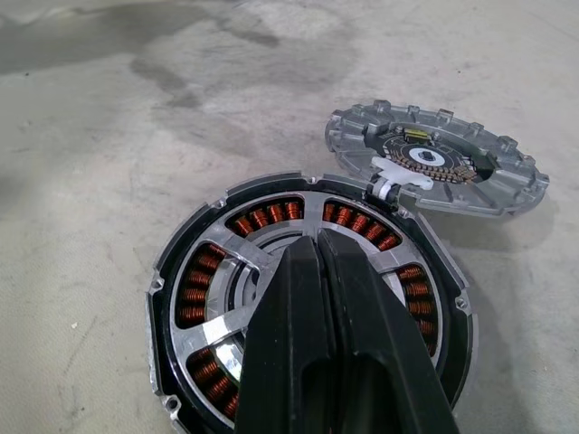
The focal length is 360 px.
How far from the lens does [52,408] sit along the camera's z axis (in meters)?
0.12

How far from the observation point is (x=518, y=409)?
0.378 feet

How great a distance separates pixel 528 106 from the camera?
0.21 meters

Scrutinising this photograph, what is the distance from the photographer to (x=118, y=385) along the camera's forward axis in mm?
122

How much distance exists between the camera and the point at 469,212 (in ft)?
0.41

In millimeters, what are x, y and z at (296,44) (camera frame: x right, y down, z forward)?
(7, -124, 256)

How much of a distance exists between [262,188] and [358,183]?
3.5 cm

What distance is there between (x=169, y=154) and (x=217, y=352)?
0.408ft

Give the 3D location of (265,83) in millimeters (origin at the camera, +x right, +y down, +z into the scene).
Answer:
(-13, -85, 227)

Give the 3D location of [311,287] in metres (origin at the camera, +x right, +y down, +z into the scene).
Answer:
(0.005, 0.014, 0.071)

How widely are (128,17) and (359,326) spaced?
1.033 feet

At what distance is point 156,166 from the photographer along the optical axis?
0.18 m

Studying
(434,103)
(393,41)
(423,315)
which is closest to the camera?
(423,315)

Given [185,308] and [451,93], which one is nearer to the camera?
[185,308]

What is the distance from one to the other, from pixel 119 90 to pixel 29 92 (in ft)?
0.19

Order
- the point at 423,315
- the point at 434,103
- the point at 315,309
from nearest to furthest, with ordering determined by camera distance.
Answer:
the point at 315,309
the point at 423,315
the point at 434,103

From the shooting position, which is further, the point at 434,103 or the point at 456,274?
the point at 434,103

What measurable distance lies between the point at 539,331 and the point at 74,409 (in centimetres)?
16.7

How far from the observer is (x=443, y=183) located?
0.13 meters

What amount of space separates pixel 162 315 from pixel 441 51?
25.1 centimetres

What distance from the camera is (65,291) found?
14.2 cm

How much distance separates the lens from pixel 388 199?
124mm

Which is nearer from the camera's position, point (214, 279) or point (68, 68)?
point (214, 279)
